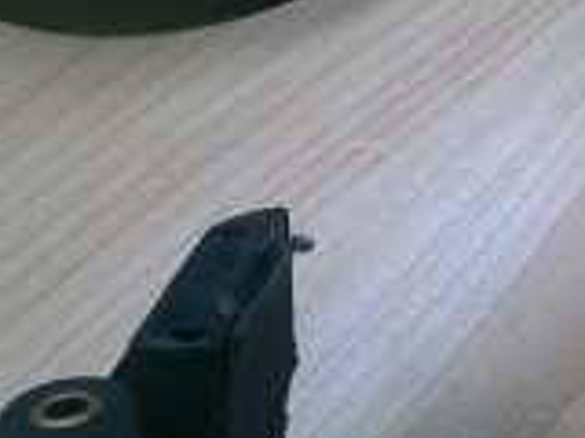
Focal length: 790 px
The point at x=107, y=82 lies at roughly 18.3 cm from the camera.
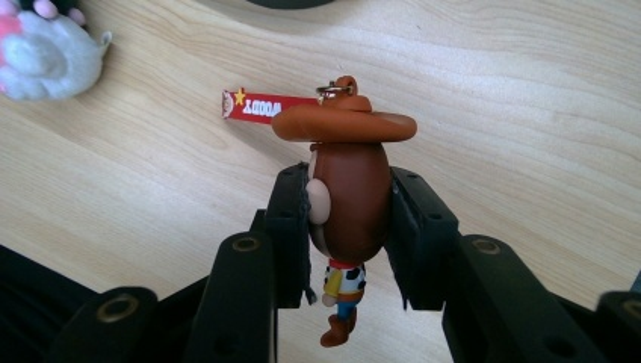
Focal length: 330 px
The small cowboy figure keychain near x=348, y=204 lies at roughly 9.0 cm from the camera.
